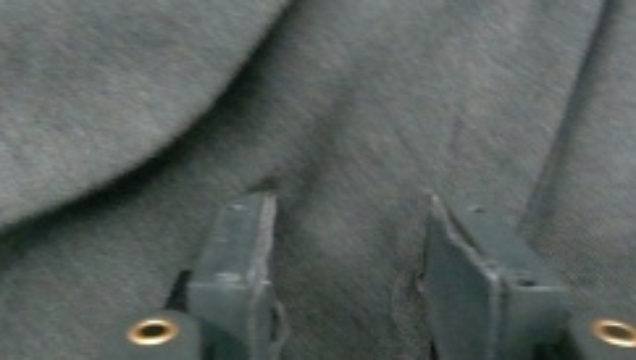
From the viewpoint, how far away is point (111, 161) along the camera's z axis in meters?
0.101

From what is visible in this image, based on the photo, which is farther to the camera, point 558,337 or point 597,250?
point 597,250

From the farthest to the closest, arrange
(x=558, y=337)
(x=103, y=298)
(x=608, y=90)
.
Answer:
(x=608, y=90) > (x=103, y=298) > (x=558, y=337)

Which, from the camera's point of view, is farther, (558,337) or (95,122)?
(95,122)

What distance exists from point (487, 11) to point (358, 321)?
7.8 cm

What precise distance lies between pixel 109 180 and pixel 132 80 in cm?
2.1

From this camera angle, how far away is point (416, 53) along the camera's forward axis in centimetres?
12.4

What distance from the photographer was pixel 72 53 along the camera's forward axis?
0.355 ft

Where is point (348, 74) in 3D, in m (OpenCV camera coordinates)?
(0.006, -0.022, 0.119)

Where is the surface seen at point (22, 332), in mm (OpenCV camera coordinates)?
(-53, 27, 98)

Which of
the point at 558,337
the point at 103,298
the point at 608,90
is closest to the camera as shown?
the point at 558,337

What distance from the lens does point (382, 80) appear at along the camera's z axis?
120 mm

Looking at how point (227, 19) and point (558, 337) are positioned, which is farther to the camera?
point (227, 19)

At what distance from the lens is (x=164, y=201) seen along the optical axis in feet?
0.363

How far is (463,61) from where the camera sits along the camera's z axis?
12.5 centimetres

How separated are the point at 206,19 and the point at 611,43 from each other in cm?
9.2

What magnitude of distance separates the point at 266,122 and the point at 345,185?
21 mm

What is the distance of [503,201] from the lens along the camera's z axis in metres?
0.112

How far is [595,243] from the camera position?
0.107m

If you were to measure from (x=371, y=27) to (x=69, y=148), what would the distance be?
6.7 centimetres

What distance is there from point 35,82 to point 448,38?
0.085 metres

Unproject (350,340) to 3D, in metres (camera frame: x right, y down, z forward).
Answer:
(0.006, 0.029, 0.101)

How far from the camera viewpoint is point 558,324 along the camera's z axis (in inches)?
2.78
